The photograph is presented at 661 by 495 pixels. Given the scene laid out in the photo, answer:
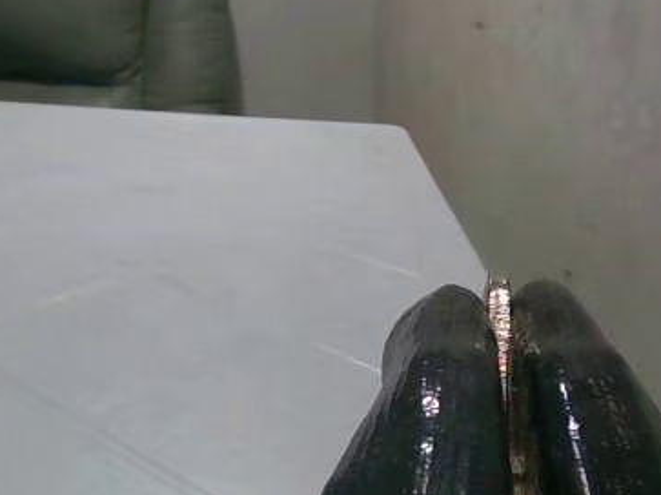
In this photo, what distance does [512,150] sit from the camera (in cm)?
84.7

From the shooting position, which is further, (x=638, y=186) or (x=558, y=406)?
(x=638, y=186)

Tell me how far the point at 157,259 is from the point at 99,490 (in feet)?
0.71

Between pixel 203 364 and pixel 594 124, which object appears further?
pixel 594 124

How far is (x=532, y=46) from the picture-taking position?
0.81 m

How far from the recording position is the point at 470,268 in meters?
0.48

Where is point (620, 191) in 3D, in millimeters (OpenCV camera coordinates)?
(243, -46, 594)

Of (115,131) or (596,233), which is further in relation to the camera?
(115,131)

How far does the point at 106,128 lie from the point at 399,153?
0.36 metres

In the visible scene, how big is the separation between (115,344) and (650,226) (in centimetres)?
39.0

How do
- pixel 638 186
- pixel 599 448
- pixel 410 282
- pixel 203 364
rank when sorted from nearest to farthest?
pixel 599 448
pixel 203 364
pixel 410 282
pixel 638 186

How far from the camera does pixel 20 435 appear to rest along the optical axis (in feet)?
1.02

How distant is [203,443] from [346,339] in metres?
0.10

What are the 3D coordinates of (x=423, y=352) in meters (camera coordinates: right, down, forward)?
(0.010, 0.011, 0.074)

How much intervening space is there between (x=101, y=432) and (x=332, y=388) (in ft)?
0.32

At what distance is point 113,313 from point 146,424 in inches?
4.30

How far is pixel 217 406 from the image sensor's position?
1.076 feet

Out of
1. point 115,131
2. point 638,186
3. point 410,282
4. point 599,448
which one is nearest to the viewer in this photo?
point 599,448

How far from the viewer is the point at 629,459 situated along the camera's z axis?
0.06 meters

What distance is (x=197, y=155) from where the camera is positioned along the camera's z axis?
0.82m

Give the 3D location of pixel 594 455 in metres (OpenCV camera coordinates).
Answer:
(0.023, 0.018, 0.061)

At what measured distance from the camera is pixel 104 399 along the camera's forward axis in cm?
33.5

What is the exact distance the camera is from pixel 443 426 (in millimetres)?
65
